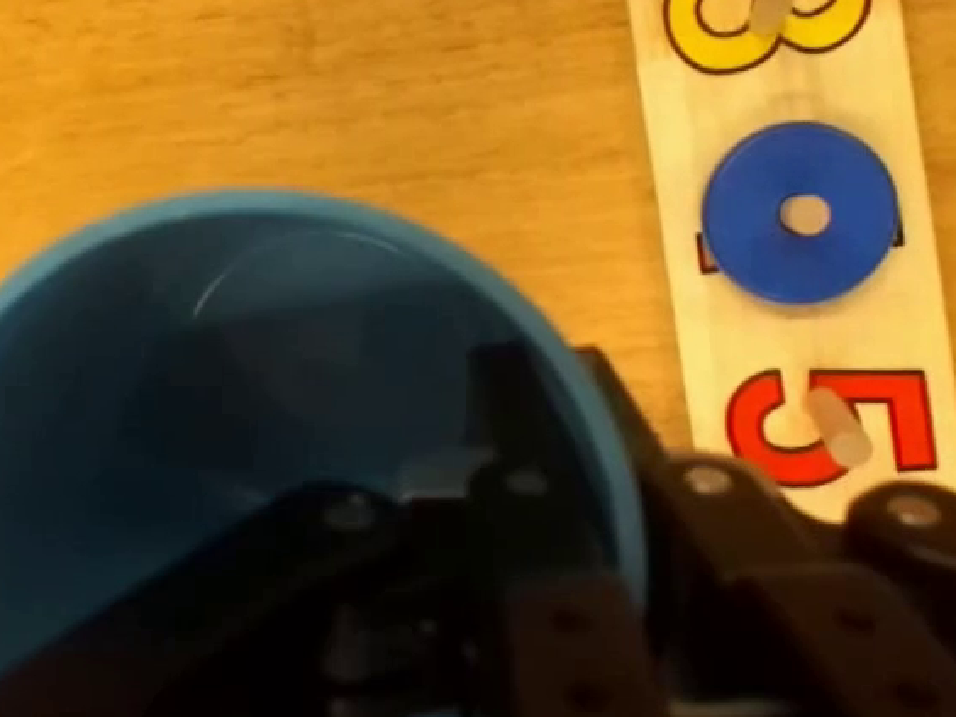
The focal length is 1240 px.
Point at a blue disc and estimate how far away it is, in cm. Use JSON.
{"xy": [794, 158], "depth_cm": 25.6}
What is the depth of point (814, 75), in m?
0.263
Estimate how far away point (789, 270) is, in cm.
25.9
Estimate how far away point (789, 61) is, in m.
0.265
